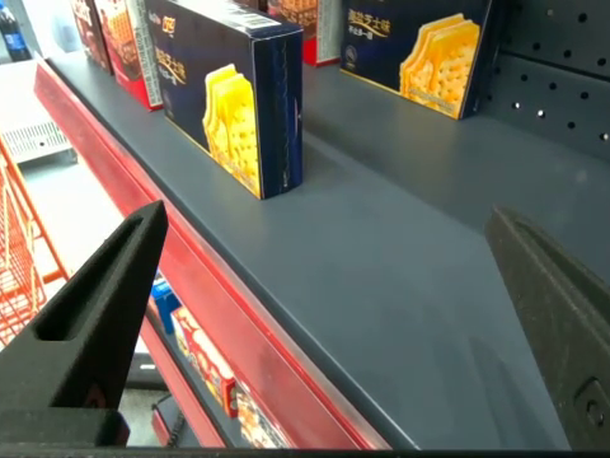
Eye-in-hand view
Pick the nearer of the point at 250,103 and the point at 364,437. The point at 364,437.
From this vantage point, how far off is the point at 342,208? Approx. 291 millimetres.
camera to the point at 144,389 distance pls Approx. 1076 millimetres.
